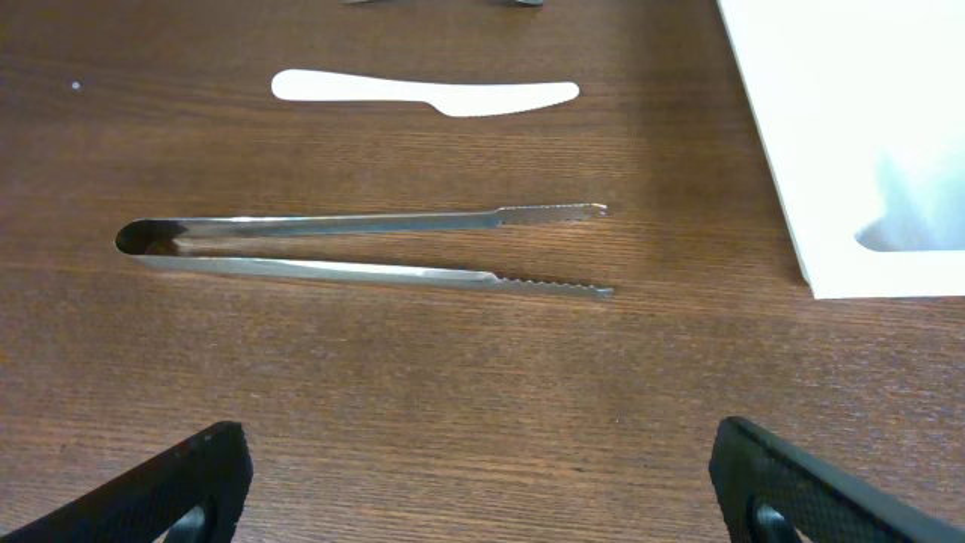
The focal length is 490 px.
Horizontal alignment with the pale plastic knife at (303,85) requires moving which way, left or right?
left
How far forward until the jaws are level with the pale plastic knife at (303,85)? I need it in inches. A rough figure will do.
~9 inches
